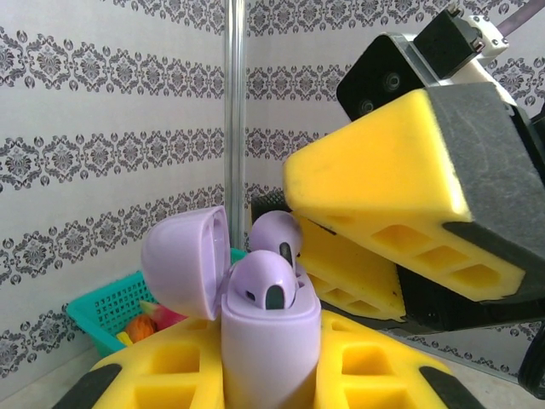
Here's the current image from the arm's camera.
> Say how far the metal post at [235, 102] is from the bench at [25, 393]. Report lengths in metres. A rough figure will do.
0.66 metres.
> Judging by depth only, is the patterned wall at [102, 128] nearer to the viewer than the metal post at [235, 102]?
Yes.
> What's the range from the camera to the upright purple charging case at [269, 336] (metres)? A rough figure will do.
0.06 metres.
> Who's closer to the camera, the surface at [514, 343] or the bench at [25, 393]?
The bench at [25, 393].
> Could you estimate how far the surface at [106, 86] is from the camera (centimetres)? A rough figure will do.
54 centimetres.
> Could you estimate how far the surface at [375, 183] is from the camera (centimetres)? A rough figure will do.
7 centimetres.
